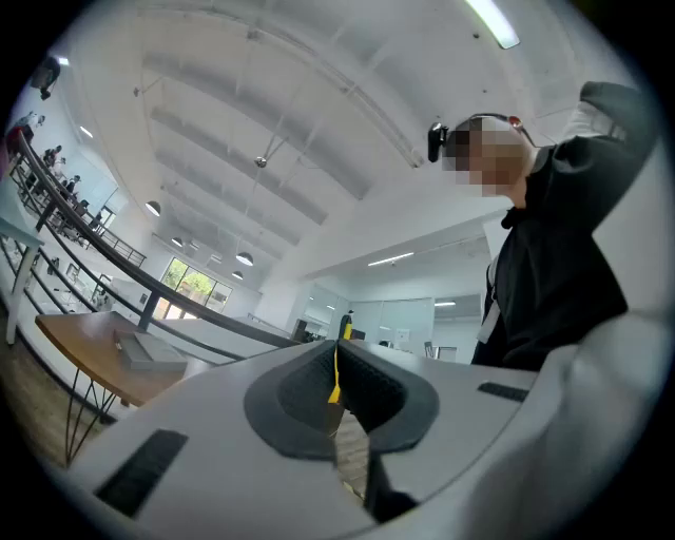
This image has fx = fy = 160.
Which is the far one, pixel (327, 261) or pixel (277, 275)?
Pixel (277, 275).
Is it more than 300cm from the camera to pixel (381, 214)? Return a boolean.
False
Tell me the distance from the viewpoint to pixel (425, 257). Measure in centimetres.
333cm.
